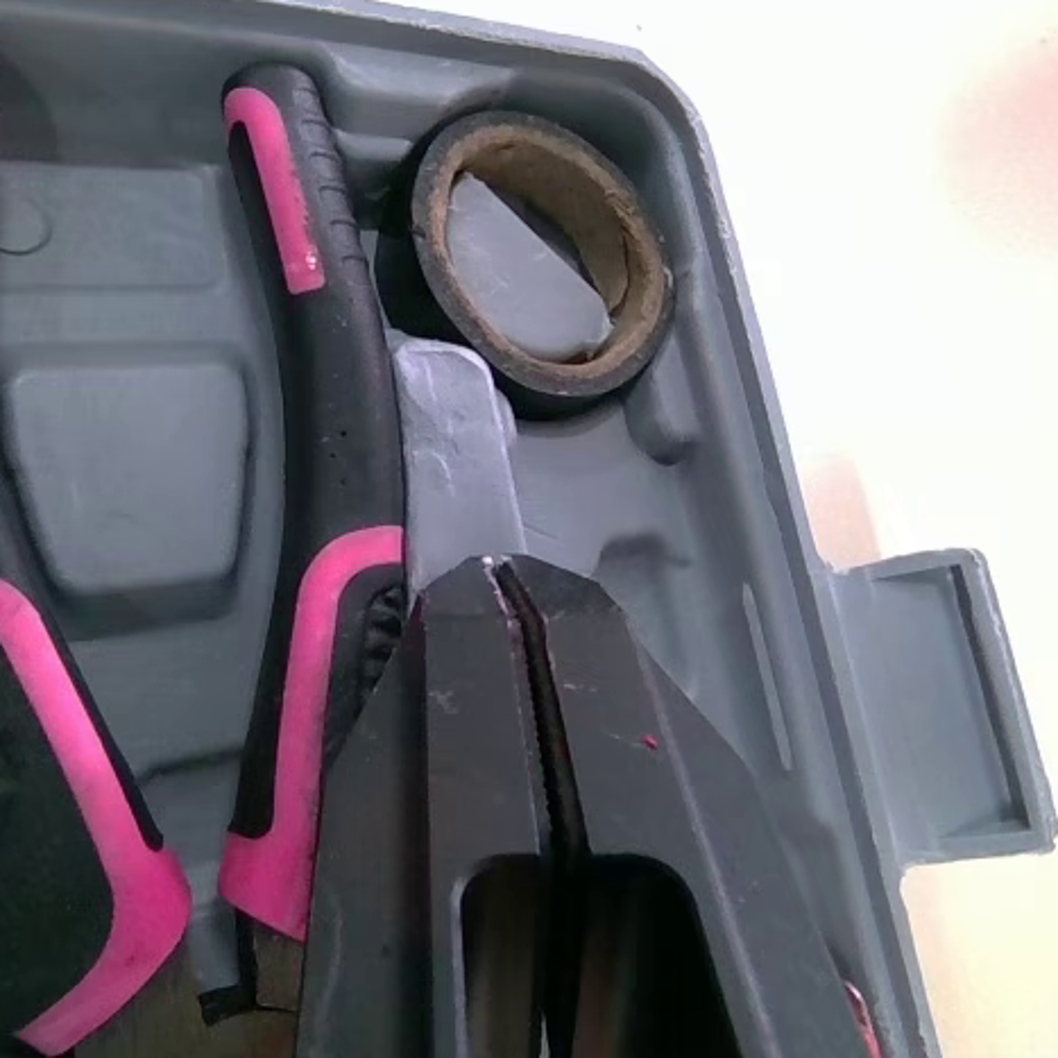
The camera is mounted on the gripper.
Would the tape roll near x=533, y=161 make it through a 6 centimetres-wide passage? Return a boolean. True
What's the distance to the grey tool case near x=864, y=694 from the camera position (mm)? 113
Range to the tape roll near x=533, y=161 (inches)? 4.6
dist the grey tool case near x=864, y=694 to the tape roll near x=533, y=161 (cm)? 8.2
